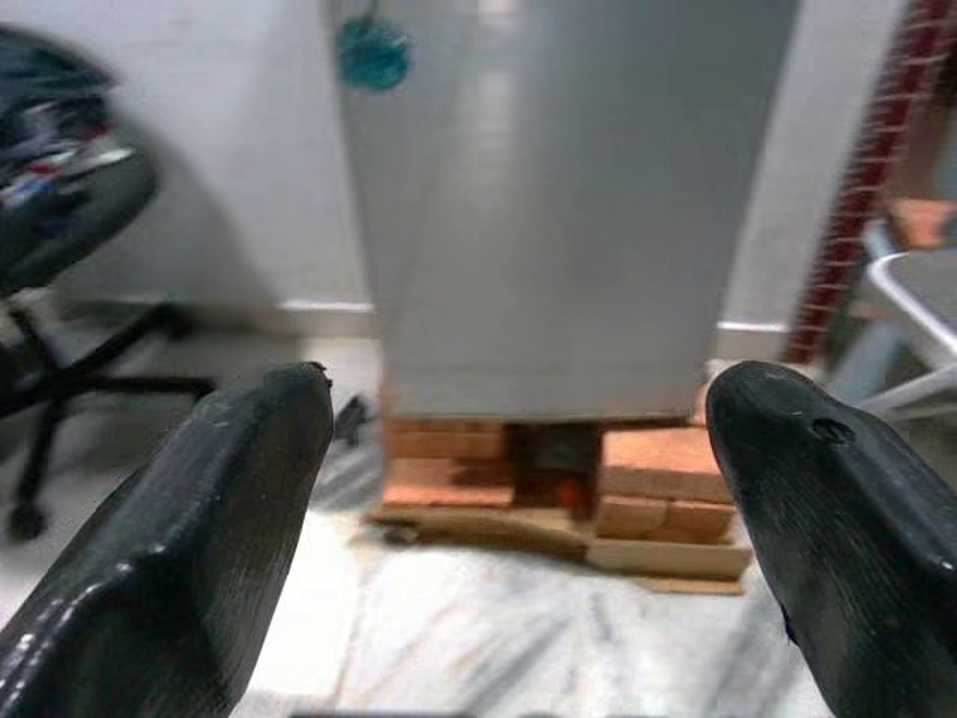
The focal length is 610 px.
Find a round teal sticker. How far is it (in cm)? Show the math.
Position in the image: (373, 51)
Opposite edges: (335, 53), (410, 53)
Size in the image = 410 - 335 = 75 px
Physical size ~ 7.4 cm
Depth = focal length * physical size / size in the image = 610 * 7.4 / 75 = 60.2 cm
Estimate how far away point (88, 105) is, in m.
1.001
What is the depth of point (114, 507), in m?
0.063
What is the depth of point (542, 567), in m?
0.925
